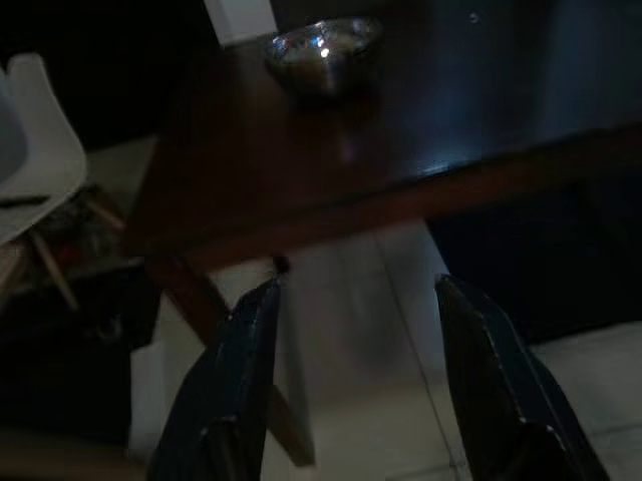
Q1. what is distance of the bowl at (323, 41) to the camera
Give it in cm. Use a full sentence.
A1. The z-distance from the camera to the bowl at (323, 41) is 54.9 centimetres.

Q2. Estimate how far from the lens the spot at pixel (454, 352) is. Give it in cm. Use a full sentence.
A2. From the lens, the spot at pixel (454, 352) is about 9.6 centimetres away.

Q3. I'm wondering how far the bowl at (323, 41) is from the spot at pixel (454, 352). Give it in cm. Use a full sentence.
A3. Measured point to point, the spot at pixel (454, 352) and the bowl at (323, 41) are 54.0 centimetres apart.

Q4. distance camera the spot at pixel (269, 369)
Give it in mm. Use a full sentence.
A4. Relative to the camera, the spot at pixel (269, 369) sits at a depth of 89 millimetres.

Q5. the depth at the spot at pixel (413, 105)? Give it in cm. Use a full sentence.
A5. The spot at pixel (413, 105) lies at roughly 45.2 centimetres from the camera.

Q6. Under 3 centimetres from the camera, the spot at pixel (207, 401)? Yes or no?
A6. No

